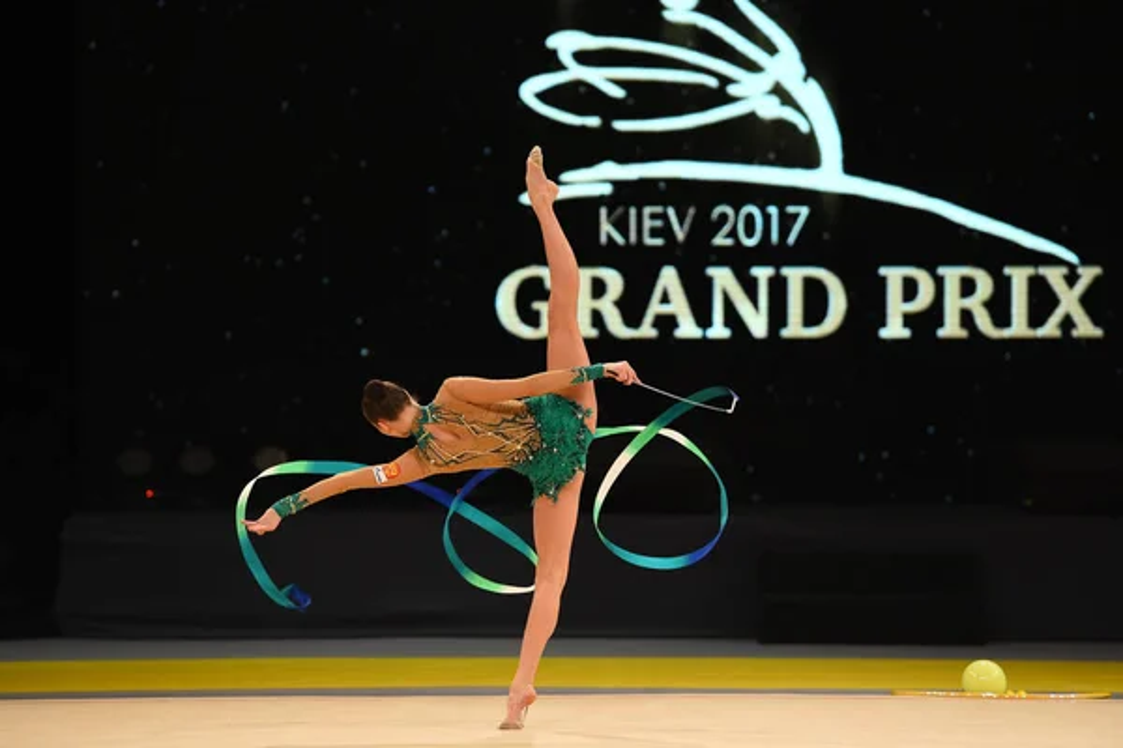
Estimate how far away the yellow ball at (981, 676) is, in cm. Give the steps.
Edge pixels: (961, 678), (1007, 678)
True size ≈ 17.9 cm
Size in the image = 1007 − 961 = 46 px
Focal length ≈ 3950 px
Distance = focal length × true size ÷ size in the image = 3950 × 17.9 ÷ 46 = 1537.1 cm
